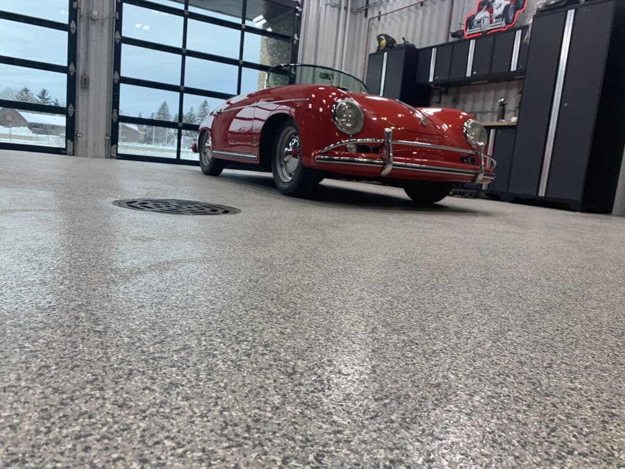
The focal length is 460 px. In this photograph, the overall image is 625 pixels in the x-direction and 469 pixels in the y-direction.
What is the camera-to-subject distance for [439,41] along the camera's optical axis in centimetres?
848

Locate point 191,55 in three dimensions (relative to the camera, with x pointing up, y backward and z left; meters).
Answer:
(3.68, -9.35, 2.47)

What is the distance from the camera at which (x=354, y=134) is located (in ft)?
9.86

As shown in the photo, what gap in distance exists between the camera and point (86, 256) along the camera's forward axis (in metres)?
1.18

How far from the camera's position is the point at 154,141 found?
9.42 meters

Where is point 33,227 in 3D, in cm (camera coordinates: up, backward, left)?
(2, -147, 90)

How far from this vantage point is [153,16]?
912 centimetres

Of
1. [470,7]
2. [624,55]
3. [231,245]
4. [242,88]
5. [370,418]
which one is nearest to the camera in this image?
[370,418]

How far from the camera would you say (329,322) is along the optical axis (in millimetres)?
862

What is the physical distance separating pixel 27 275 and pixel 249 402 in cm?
69

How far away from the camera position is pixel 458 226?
8.29 ft

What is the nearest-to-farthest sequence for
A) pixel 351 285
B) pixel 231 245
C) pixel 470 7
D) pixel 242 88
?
1. pixel 351 285
2. pixel 231 245
3. pixel 470 7
4. pixel 242 88

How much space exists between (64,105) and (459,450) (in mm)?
10023

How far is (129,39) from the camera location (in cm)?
896

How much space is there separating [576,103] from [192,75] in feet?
23.5

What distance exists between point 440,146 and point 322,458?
3027mm

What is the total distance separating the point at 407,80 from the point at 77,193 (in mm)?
7006

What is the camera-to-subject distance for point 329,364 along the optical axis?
68 centimetres

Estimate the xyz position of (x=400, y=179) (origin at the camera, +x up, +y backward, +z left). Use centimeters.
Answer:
(42, -348, -67)

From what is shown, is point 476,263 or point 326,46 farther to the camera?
point 326,46

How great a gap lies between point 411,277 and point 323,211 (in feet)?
4.70

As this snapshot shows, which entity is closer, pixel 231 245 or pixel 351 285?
pixel 351 285

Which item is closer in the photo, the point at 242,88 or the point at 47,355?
the point at 47,355
